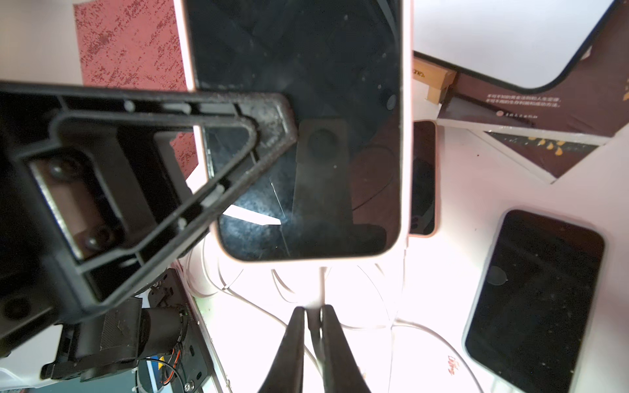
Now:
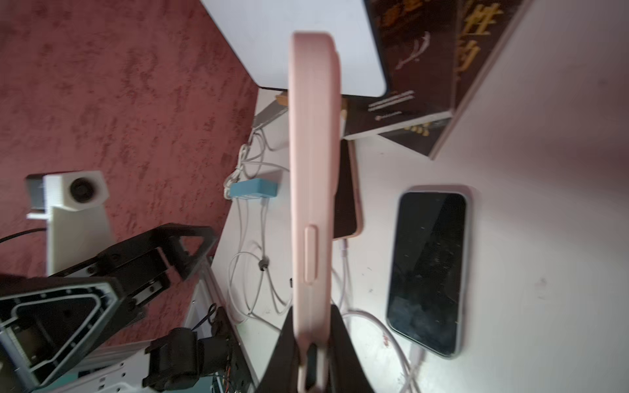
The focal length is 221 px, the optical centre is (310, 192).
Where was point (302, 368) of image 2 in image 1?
moved
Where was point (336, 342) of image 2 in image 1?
on the gripper
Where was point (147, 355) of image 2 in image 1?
[59, 327]
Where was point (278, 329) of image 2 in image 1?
[279, 319]
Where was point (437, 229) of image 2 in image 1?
[557, 261]
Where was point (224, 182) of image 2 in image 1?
hidden
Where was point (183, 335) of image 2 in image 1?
[127, 302]
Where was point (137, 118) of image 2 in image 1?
out of view
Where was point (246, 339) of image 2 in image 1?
[209, 318]
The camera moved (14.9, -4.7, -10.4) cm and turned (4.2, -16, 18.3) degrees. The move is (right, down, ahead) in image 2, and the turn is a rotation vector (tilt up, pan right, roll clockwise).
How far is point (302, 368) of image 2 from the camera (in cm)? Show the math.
Match in image 1: it moved, so can't triangulate
Depth ≈ 7.3 cm
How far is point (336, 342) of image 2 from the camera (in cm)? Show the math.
Match in image 1: it moves with the camera, so can't triangulate
Depth ≈ 7.2 cm
